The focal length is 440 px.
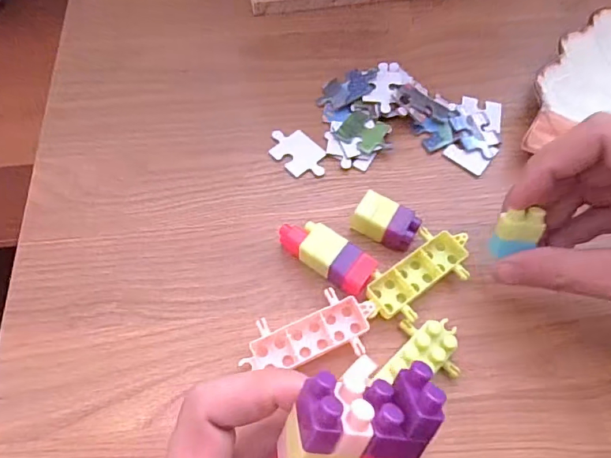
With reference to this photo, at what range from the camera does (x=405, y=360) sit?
21.7cm

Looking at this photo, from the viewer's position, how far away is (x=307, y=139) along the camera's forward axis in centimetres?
29.5

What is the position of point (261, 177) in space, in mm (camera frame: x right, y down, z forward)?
(-28, -33, 284)

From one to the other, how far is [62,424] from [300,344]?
0.121 m

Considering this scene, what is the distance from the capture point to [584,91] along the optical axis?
0.306 m

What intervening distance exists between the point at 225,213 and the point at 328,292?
0.272 ft

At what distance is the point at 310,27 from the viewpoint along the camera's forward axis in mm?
347

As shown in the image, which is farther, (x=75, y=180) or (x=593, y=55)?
(x=593, y=55)

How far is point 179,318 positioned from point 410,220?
139 millimetres

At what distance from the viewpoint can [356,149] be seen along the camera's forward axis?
0.288 metres

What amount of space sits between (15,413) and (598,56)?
0.423 m

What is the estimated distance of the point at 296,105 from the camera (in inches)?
12.31

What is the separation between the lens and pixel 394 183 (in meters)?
0.285

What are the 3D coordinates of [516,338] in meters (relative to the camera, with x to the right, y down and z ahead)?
(0.116, 0.060, 0.244)

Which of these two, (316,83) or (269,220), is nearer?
(269,220)

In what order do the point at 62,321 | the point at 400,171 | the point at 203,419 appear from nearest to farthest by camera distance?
the point at 203,419 → the point at 62,321 → the point at 400,171

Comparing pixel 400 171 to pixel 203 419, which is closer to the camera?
pixel 203 419

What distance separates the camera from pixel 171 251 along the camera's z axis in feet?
0.853

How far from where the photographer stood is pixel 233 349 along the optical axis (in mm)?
233

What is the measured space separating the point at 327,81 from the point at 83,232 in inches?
7.50

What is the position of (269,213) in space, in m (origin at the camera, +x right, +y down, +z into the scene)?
(-0.022, -0.009, 0.271)

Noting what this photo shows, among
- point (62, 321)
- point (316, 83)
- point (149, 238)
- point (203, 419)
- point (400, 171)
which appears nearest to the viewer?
point (203, 419)
